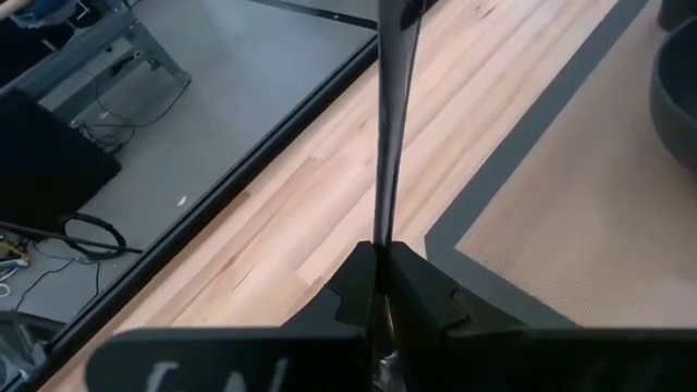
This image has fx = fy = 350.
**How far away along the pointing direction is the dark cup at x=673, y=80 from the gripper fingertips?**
167 millimetres.

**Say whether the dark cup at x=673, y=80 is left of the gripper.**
No.

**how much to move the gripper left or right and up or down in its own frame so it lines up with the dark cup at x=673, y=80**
Right by 218 millimetres and up by 50 millimetres.

